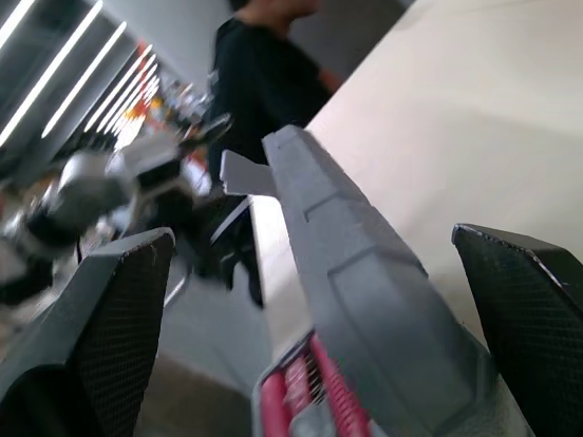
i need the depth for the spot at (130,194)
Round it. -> 0.34 m from the camera.
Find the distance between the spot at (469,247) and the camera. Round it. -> 0.10 m, roughly.
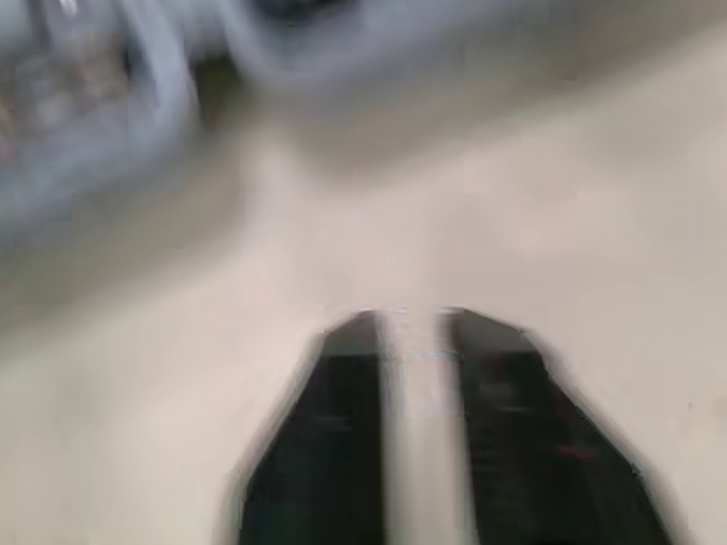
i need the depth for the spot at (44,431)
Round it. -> 0.12 m from the camera.
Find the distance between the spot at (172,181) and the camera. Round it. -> 0.13 m, roughly.
